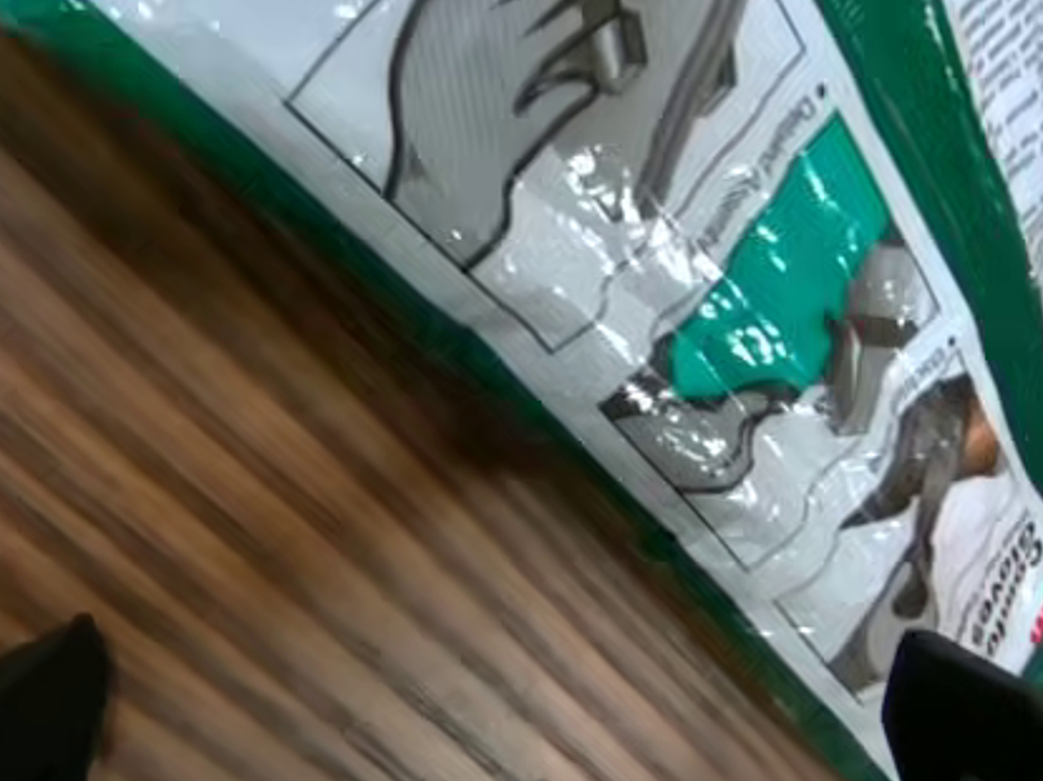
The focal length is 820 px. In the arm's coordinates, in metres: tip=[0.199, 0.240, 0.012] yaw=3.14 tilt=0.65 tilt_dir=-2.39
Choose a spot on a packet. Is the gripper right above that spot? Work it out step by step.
Packet: pixel (706, 245)
Going straight down, the gripper lands at: (405, 610)
Offset right in the image ≈ 0.024 m
Offset up in the image ≈ 0.050 m
Image right, in the arm's axes = (cos(yaw), sin(yaw)) = (cos(3.14), sin(3.14)) = (-1.000, 0.002)
Image up, in the arm's axes = (-sin(yaw), cos(yaw)) = (-0.002, -1.000)
Move = offset right * image right + offset up * image up = 0.024 * (-1.000, 0.002) + 0.050 * (-0.002, -1.000) = (-0.024, -0.050) m
Target = tip + move = (0.199, 0.240) + (-0.024, -0.050) = (0.175, 0.190) m
Length of the move = sqrt((-0.024)^2 + (-0.050)^2) = 0.055 m
Lined up (within 0.02 m)? 0.055 >= 0.02, so no
